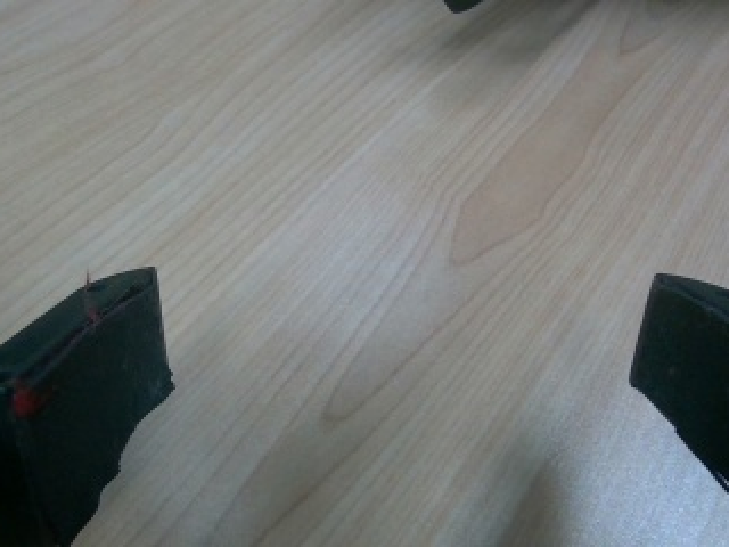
- Estimate the camera's range to the point at <126, 85>.
- 210 mm
- Give an estimate of the distance between the point at <149, 249> and the point at <395, 388>.
- 92 mm
- What's the depth of the point at <650, 46> in this frame?
- 205 mm
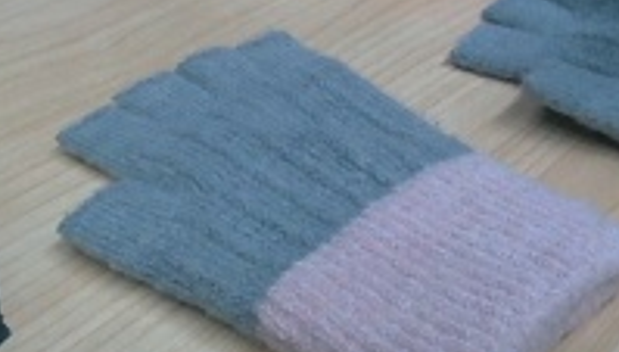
- Estimate the camera's range to the point at <281, 70>.
- 232 mm
- Give an estimate of the distance between the point at <262, 95> and the point at <101, 291>.
- 85 mm
- What's the depth of the point at <101, 291> in this frame?
- 169 mm
